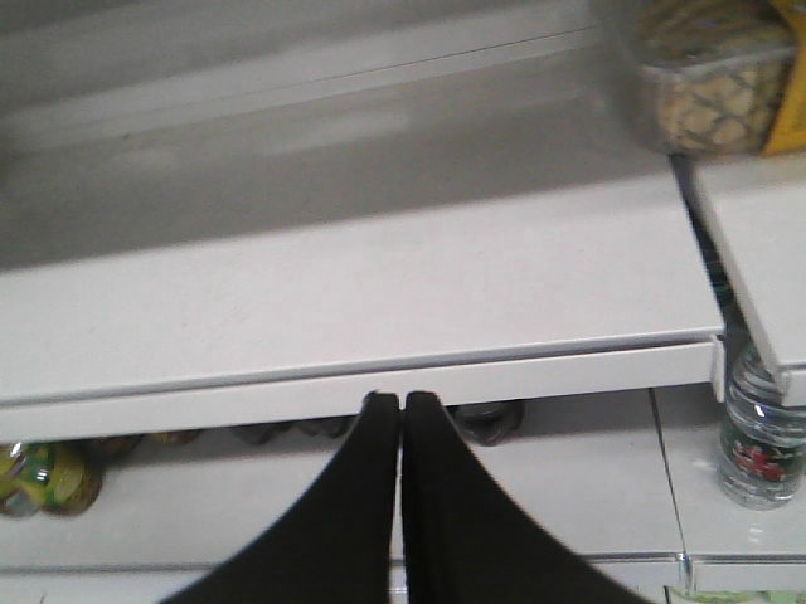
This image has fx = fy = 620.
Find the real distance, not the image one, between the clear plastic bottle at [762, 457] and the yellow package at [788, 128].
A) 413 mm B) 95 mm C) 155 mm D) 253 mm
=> D)
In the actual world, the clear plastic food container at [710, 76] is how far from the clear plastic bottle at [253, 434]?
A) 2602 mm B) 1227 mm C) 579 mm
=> C)
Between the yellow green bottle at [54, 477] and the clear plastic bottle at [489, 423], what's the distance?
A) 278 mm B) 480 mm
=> B)
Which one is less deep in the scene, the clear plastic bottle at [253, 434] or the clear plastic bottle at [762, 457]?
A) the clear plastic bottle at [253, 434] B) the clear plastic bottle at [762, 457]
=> B)
